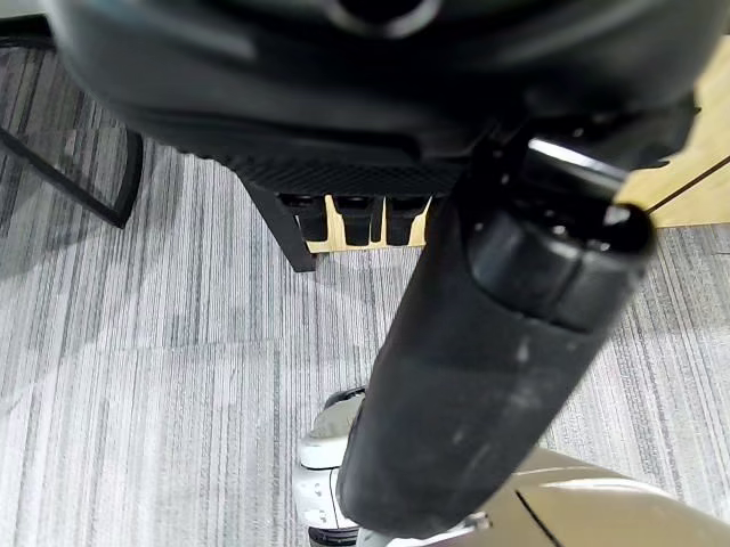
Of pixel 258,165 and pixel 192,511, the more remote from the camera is pixel 192,511.
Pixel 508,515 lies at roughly 0.157 meters from the camera.
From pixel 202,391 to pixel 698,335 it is 0.914 meters.
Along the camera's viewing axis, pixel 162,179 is 0.712 meters out.
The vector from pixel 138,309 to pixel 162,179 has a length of 0.274 meters.
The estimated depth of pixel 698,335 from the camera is 0.655 meters.
